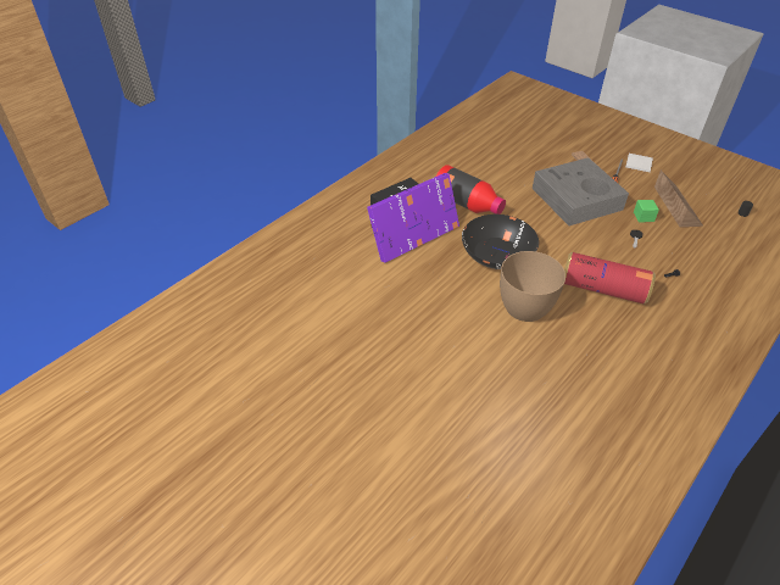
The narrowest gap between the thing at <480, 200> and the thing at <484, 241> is 1.6cm.
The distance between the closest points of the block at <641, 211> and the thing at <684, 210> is 3.9cm.
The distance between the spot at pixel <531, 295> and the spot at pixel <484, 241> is 21.6cm.
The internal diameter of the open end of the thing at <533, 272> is 9.3cm.
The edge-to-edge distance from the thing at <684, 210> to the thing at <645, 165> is 4.9cm.
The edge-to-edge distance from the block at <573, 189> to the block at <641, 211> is 1.8cm.
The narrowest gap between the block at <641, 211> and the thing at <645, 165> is 13.2cm.
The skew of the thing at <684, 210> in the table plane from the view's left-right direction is 85°.
